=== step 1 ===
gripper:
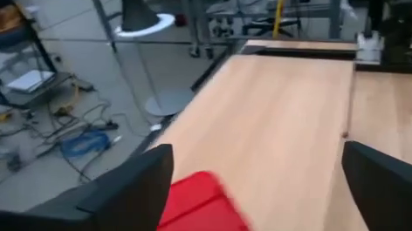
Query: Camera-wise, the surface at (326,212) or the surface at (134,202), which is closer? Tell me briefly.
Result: The closer one is the surface at (134,202).
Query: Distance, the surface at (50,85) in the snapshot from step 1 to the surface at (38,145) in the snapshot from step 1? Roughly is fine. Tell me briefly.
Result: That's roughly 0.79 m.
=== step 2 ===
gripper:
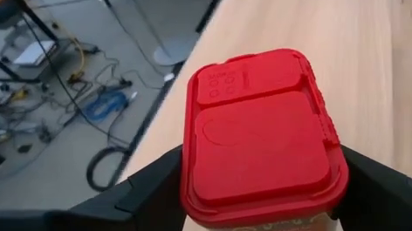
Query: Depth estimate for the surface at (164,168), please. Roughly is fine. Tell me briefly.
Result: Roughly 0.08 m.
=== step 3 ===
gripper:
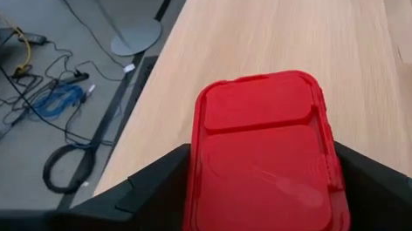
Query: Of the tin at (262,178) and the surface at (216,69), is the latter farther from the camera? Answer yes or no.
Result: yes
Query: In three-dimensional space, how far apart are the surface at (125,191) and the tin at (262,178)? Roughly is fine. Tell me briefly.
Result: Looks like 0.04 m.
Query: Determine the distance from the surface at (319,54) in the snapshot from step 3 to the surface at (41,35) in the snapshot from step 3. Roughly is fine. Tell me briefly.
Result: The distance is about 2.96 m.
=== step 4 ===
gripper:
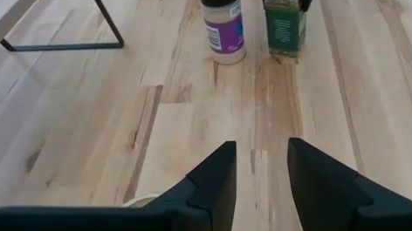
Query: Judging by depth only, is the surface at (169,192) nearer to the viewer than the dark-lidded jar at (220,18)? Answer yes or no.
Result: yes
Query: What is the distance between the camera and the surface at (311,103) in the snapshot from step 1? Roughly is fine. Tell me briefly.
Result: I'd estimate 0.34 m.
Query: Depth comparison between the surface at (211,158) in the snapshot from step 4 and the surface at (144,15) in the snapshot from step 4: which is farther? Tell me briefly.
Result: The surface at (144,15) in the snapshot from step 4, by depth.
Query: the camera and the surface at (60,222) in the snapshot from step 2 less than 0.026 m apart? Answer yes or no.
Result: no
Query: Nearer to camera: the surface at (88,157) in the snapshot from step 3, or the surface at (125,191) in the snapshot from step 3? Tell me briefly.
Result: I'd say the surface at (125,191) in the snapshot from step 3.
